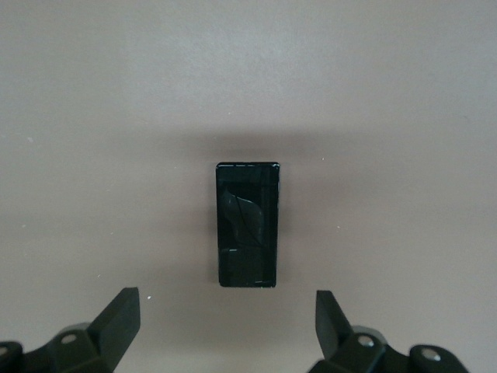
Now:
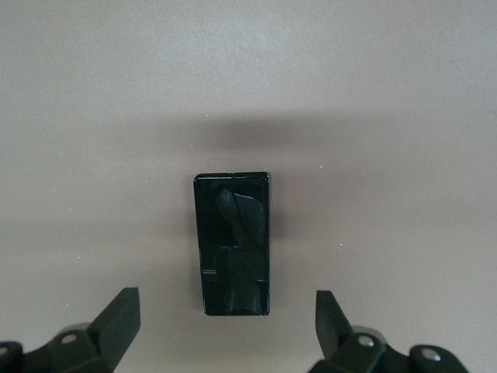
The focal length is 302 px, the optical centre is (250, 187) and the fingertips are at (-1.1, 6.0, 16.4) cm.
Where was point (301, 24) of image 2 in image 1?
[310, 40]
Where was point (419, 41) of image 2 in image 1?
[405, 57]
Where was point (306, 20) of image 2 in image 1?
[313, 38]
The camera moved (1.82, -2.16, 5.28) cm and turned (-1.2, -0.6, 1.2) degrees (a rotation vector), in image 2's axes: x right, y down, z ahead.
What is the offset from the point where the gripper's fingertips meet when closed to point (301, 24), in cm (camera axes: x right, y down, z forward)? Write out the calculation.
Match in image 1: (310, 40)
Lens distortion: small, but there's too little parallax to triangulate reliably
Depth ≈ 25.0 cm
Right of the camera ≈ 4.3 cm
Down from the camera ≈ -13.7 cm
From the fingertips = (right, down, depth) - fingertips = (4.3, -13.7, 25.0) - (-1.1, 6.0, 16.4) = (5.4, -19.7, 8.6) cm
Would closing now pinch that exact spot? no
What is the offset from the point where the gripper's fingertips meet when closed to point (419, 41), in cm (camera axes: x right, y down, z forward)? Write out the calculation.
Match in image 1: (405, 57)
Lens distortion: small
Without the rotation = (405, 57) rotated by (1.2, 0.6, -1.2) degrees = (408, 45)
Disparity in x = 408 - 419 = -11 px
Pixels from centre = 408 - 250 = 158 px
Depth = (focal length · move right - pixels from centre · move ahead) / disparity = (302 · 1.82 - 158 · 5.28) / (-11) = (549.64 - 834.24) / (-11) = -284.6 / (-11) = 25.9 cm
Right of the camera ≈ 14.8 cm
Down from the camera ≈ -12.7 cm
From the fingertips = (right, down, depth) - fingertips = (14.8, -12.7, 25.9) - (-1.1, 6.0, 16.4) = (15.9, -18.7, 9.5) cm
Would closing now pinch that exact spot? no
